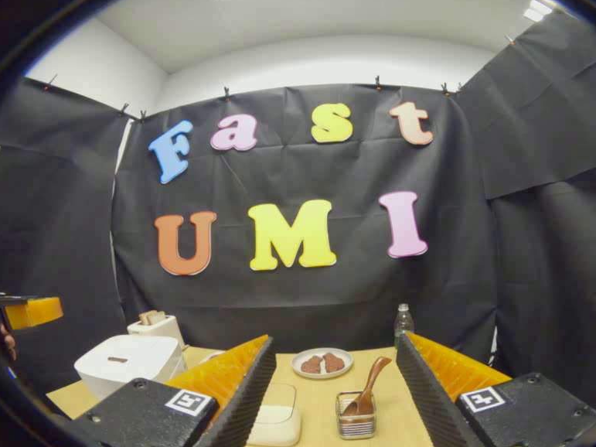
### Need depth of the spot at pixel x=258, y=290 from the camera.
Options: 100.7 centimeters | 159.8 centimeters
100.7 centimeters

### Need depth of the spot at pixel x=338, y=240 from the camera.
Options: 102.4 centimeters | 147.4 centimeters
102.4 centimeters

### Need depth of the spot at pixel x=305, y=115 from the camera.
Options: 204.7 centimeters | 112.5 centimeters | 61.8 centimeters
112.5 centimeters

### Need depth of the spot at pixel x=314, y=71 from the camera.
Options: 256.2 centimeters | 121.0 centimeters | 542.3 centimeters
121.0 centimeters

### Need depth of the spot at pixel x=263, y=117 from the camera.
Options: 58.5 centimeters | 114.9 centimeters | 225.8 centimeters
114.9 centimeters

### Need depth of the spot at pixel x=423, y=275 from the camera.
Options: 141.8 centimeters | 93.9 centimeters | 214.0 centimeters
93.9 centimeters

